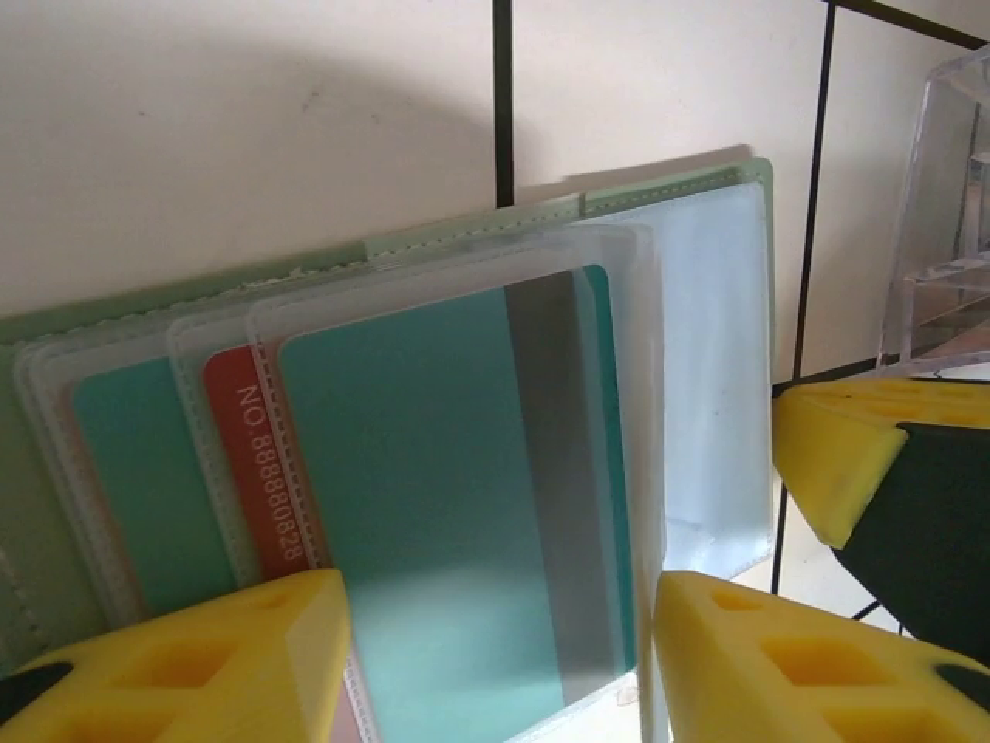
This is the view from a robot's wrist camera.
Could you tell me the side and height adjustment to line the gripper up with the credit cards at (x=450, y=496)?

8 mm left and 11 mm up.

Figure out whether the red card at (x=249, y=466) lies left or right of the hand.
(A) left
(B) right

(A) left

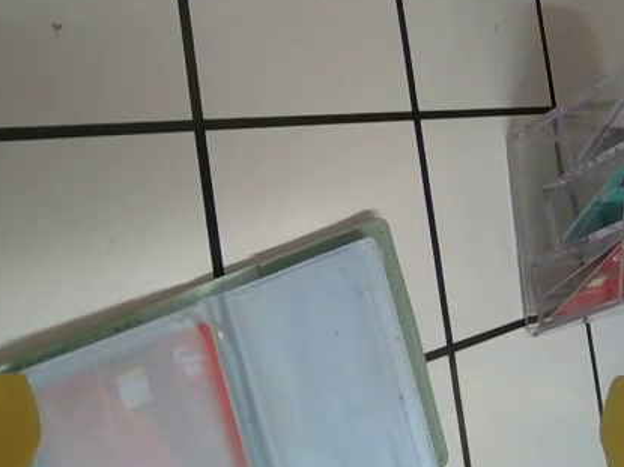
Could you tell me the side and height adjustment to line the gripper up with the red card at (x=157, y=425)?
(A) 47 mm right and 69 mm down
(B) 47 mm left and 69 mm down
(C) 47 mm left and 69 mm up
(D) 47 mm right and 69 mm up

(B) 47 mm left and 69 mm down

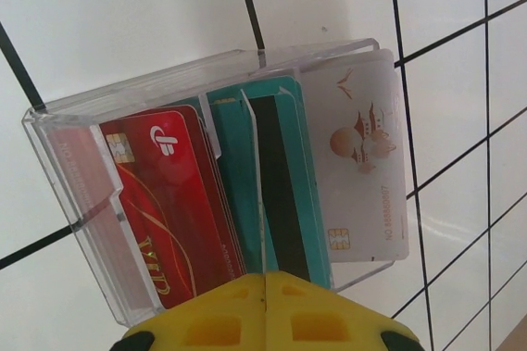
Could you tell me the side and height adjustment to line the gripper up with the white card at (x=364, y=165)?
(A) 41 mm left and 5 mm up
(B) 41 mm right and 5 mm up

(B) 41 mm right and 5 mm up

